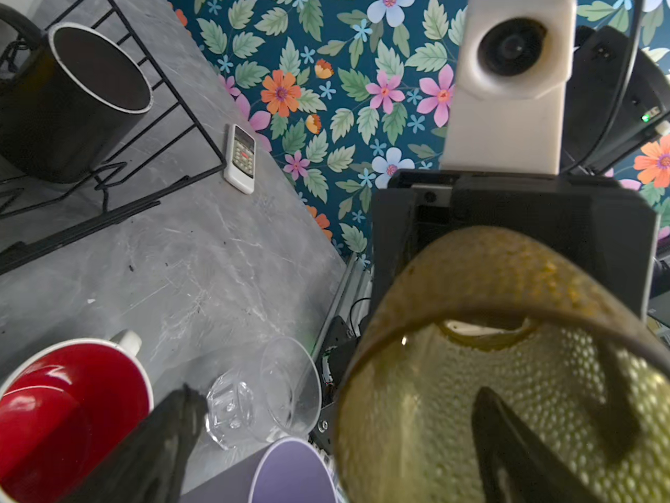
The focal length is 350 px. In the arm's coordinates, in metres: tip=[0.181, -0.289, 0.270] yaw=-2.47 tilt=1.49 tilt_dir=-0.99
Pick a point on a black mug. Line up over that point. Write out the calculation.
Black mug: at (70, 109)
Where the gripper would land: (331, 412)
Offset right in the image ≈ -0.130 m
Offset up in the image ≈ 0.203 m
Image right, in the arm's axes = (cos(yaw), sin(yaw)) = (cos(-2.47), sin(-2.47)) = (-0.783, -0.622)
Image up, in the arm's axes = (-sin(yaw), cos(yaw)) = (0.622, -0.783)
Move = offset right * image right + offset up * image up = -0.130 * (-0.783, -0.622) + 0.203 * (0.622, -0.783) = (0.228, -0.078) m
Target = tip + move = (0.181, -0.289) + (0.228, -0.078) = (0.409, -0.367) m
Distance to move = sqrt(0.228^2 + (-0.078)^2) = 0.241 m
Lined up already (within 0.02 m)? 0.241 >= 0.02, so no
